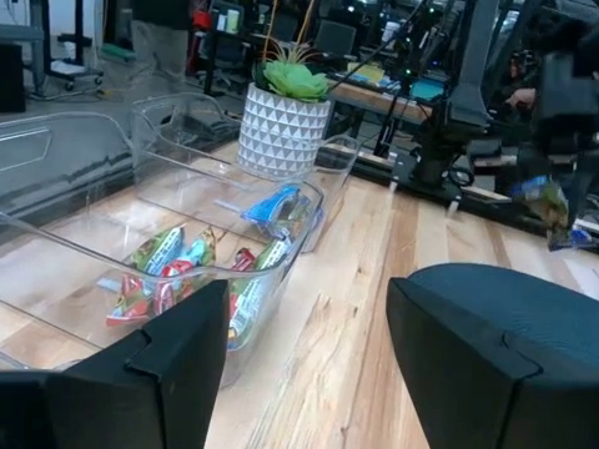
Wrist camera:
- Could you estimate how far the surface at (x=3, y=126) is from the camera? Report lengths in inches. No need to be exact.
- It's roughly 12 inches from the lens.
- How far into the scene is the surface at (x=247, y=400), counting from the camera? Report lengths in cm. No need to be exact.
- Somewhere near 27 centimeters.
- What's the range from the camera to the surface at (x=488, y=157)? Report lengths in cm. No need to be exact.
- Estimated at 48 centimeters.
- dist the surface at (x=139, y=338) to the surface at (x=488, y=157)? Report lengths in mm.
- Estimated: 483 millimeters.
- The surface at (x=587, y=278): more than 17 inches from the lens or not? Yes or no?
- Yes.
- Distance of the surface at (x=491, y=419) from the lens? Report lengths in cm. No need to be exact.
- The camera is 7 centimeters from the surface at (x=491, y=419).
